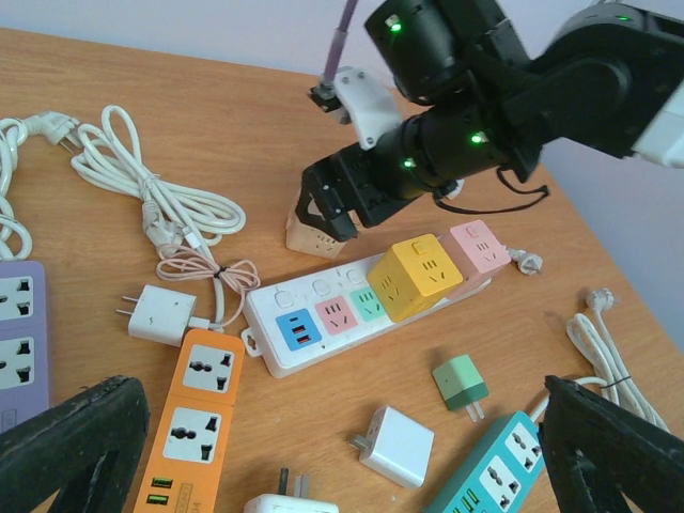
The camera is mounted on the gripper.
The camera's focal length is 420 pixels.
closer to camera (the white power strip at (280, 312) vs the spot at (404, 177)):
spot at (404, 177)
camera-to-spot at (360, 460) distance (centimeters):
35.2
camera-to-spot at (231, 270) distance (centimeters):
38.2
